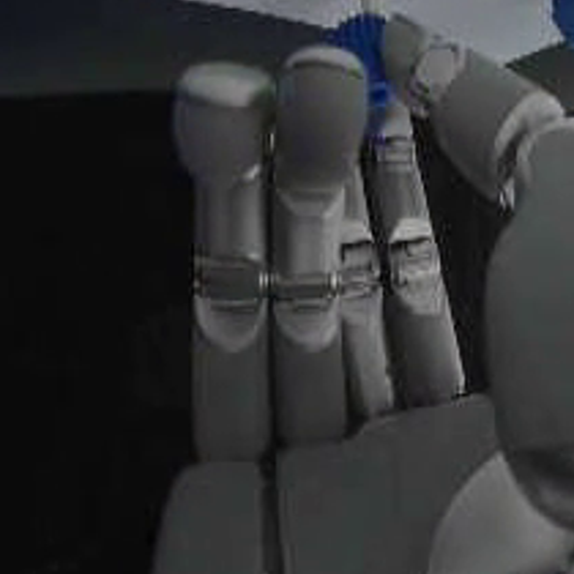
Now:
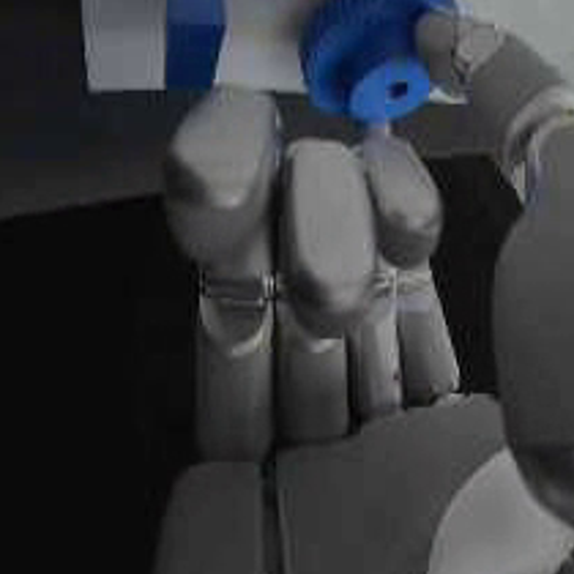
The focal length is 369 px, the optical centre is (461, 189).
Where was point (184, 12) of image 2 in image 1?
moved
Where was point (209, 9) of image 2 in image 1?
moved
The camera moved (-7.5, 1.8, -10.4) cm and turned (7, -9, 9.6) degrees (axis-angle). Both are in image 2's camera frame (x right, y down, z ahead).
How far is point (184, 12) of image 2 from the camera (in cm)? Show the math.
Same point in image 1: it moved, so can't triangulate
Estimated depth: about 5.6 cm
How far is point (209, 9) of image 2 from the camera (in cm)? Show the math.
Same point in image 1: it moved, so can't triangulate
Estimated depth: about 6.0 cm
